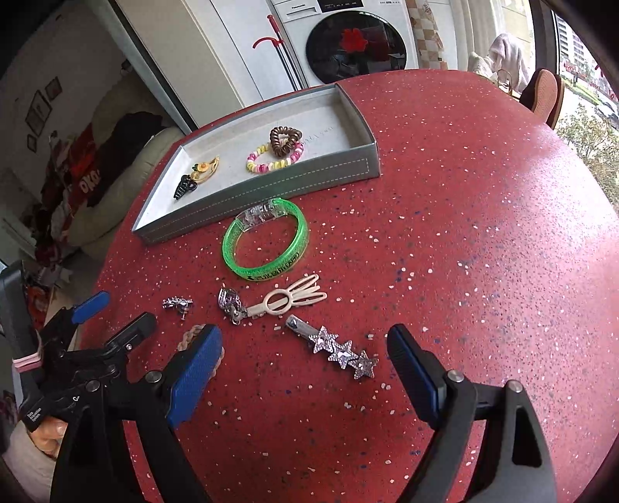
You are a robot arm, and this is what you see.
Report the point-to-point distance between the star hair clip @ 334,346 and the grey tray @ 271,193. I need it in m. around 0.145 meters
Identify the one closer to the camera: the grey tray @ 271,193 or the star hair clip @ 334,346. the star hair clip
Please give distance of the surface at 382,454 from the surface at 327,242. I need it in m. around 0.151 meters
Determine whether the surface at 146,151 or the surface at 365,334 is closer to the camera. the surface at 365,334
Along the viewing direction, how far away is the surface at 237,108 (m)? around 0.865 meters
